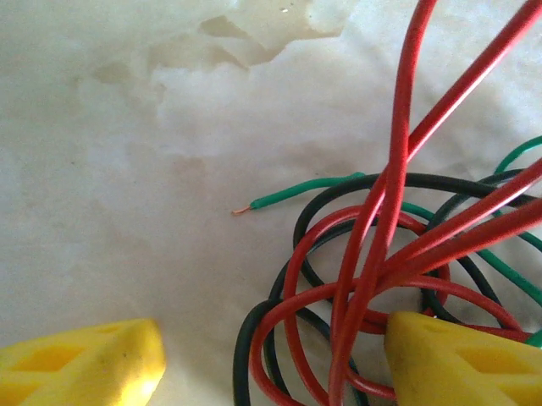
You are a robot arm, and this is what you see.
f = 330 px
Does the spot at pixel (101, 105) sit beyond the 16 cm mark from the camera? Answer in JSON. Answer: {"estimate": false}
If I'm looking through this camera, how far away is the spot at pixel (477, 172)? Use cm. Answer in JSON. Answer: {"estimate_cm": 11.3}
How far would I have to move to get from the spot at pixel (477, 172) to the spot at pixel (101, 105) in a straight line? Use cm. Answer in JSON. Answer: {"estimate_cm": 12.3}
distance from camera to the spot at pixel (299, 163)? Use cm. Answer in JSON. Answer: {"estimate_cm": 10.4}
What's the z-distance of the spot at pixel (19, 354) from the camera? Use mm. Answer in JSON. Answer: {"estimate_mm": 67}
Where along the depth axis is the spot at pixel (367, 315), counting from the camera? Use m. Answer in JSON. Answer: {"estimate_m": 0.094}
